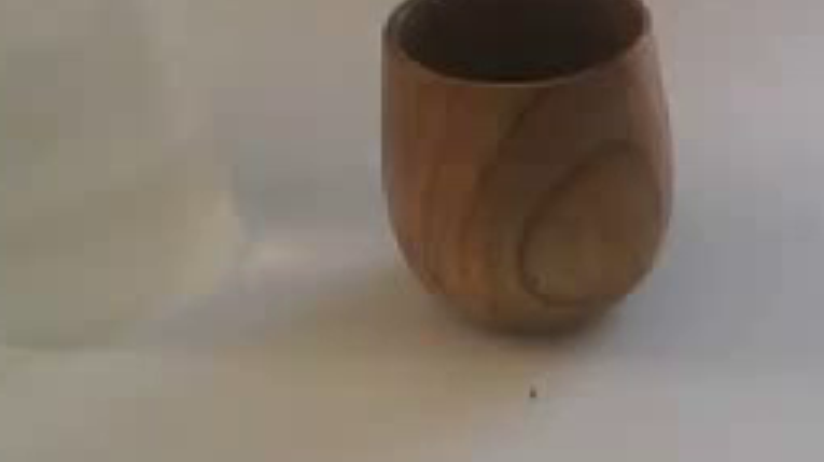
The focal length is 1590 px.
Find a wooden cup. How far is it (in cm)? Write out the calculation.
Position in the image: (502, 33)
Endpoints: (382, 150), (670, 150)
Span in pixels = 670 - 382 = 288 px
Physical span ~ 7.9 cm
Distance from the camera = focal length * physical span / span in pixels = 1590 * 7.9 / 288 = 43.6 cm
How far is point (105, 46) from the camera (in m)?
0.419
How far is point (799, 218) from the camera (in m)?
0.509
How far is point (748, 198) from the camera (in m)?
0.521
